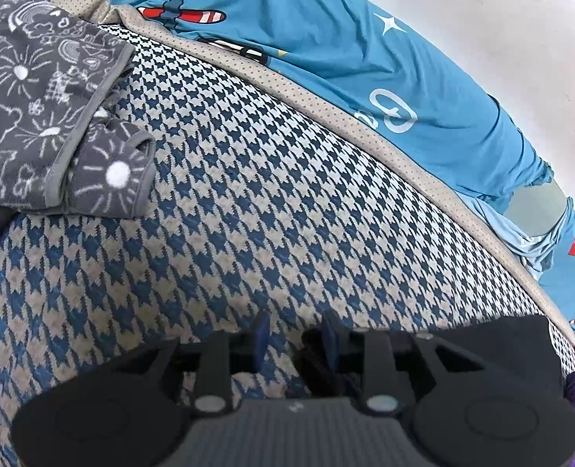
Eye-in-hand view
Question: distance camera point (x=299, y=260)
Use mm.
Answer: 239 millimetres.

Question: Which is nearest the camera out of point (x=106, y=65) and point (x=302, y=106)?
Answer: Point (x=106, y=65).

Question: Estimate the true distance between point (x=284, y=127) and point (x=299, y=260). Use mm.
Answer: 167 millimetres.

Question: Find the real distance, not the image one, between point (x=302, y=106) and point (x=106, y=65). Use mm.
Answer: 249 millimetres.

Question: How far does the camera sit from point (x=387, y=210)? Use mm.
Answer: 319 millimetres.

Question: Find the distance between point (x=314, y=115) and the camera. Use mm.
Answer: 362 millimetres.

